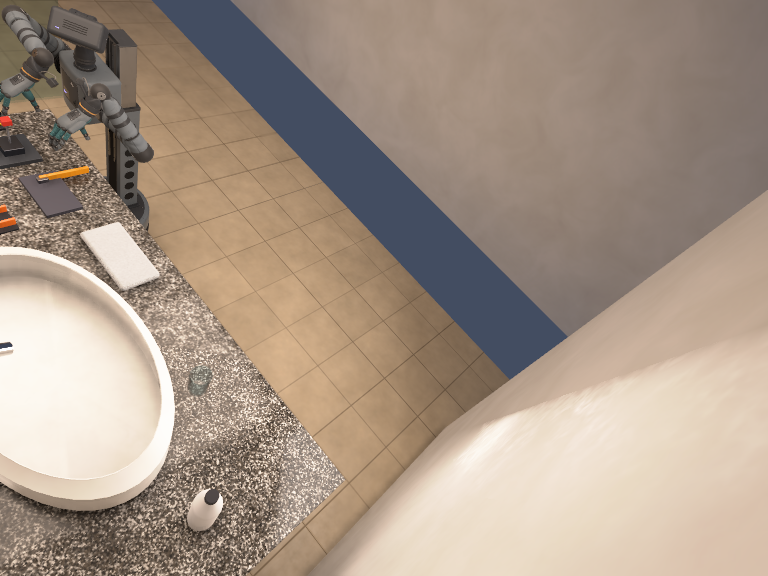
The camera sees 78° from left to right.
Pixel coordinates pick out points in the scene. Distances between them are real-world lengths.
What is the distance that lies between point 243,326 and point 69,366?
129.9 centimetres

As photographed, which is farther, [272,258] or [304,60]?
[304,60]

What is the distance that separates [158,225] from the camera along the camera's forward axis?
285.6cm

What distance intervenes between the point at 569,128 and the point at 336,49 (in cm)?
221.6

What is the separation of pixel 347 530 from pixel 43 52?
2.311 meters

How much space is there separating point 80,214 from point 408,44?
114.55 inches

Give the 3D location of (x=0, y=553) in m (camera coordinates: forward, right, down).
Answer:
(1.108, -0.904, 0.626)

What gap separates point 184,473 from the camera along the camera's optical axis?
1.362 m

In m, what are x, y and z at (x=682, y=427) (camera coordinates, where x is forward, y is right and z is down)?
(0.604, 0.383, 0.179)

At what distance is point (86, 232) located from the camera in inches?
65.16

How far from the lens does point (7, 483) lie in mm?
1140

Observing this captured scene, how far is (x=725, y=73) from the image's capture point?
2.570 m

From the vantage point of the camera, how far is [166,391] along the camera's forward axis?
133.6 centimetres

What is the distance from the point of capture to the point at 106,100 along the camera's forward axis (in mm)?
1634

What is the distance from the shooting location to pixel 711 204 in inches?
112.11

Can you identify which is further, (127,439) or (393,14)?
(393,14)

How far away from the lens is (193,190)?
3.130 m

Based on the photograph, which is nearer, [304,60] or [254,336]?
[254,336]

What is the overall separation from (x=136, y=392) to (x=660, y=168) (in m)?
3.099

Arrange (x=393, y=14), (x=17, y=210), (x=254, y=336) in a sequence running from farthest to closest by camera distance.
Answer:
1. (x=393, y=14)
2. (x=254, y=336)
3. (x=17, y=210)

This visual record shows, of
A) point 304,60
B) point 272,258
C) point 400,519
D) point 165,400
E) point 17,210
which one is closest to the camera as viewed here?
point 165,400

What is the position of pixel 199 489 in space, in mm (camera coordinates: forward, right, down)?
(1354, -531, 580)

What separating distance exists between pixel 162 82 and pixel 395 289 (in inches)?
95.36
